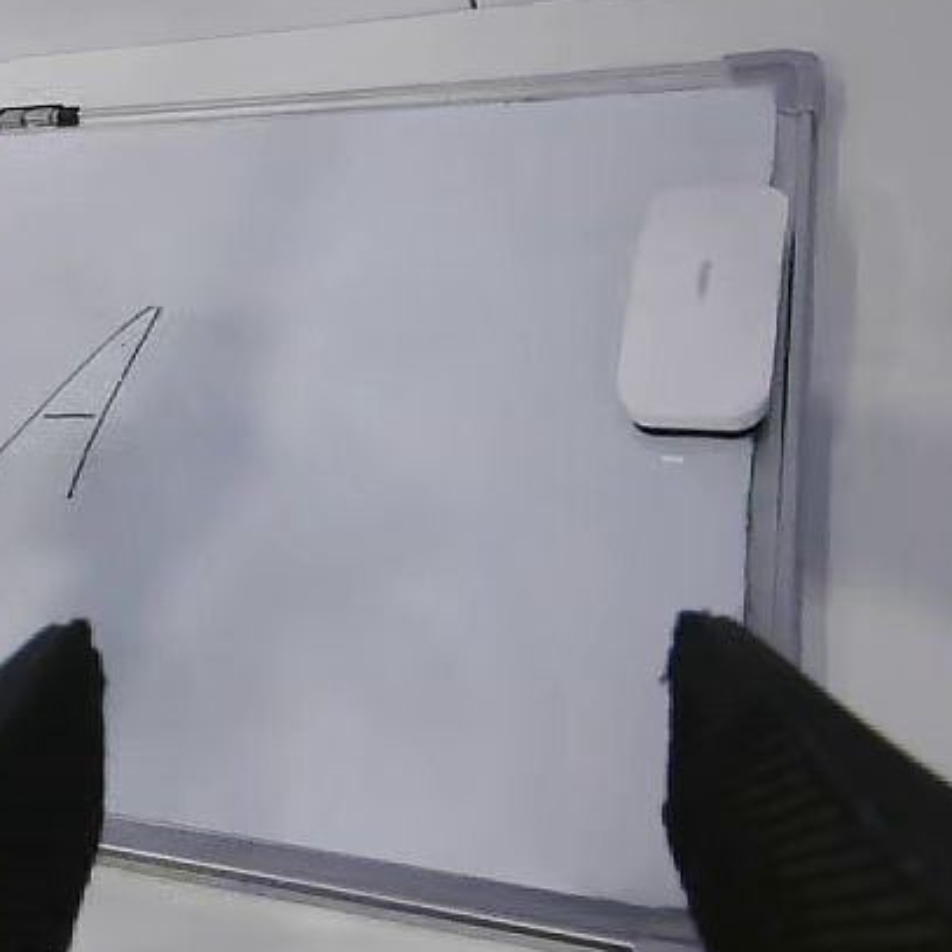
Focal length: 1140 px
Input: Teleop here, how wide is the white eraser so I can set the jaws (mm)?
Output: Around 61mm.
